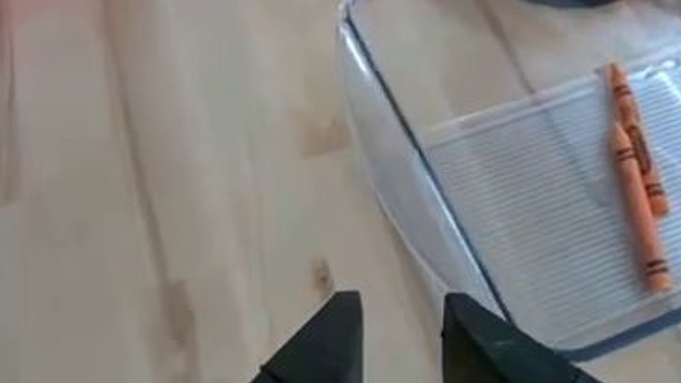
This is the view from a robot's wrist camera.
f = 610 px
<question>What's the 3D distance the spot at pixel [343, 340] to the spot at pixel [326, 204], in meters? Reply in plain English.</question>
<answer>~0.216 metres</answer>
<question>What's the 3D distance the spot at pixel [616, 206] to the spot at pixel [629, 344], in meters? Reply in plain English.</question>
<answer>~0.070 metres</answer>
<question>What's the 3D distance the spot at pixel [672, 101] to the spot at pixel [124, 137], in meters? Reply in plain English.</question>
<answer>~0.293 metres</answer>
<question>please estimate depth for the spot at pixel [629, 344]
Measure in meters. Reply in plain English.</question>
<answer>That's 0.262 metres.</answer>
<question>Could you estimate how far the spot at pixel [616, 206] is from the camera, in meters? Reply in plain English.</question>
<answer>The spot at pixel [616, 206] sits about 0.296 metres away.</answer>
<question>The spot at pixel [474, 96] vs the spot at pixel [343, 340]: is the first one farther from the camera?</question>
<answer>Yep.</answer>
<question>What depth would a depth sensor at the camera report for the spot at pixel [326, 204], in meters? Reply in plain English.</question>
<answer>0.298 metres or so.</answer>
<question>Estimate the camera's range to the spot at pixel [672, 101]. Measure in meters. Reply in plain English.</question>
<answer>It's roughly 0.329 metres from the lens.</answer>
